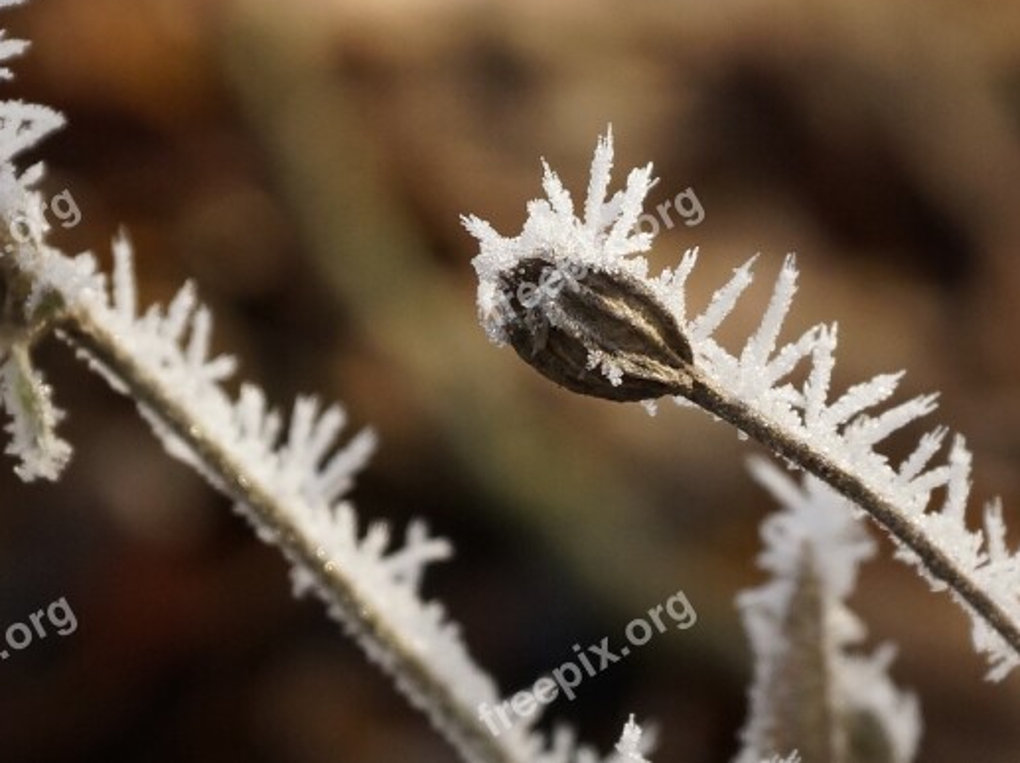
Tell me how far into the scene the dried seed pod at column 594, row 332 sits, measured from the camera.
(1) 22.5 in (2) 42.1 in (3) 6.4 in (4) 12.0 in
3
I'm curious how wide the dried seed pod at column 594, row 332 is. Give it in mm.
8 mm
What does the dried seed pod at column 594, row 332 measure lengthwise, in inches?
0.5 in
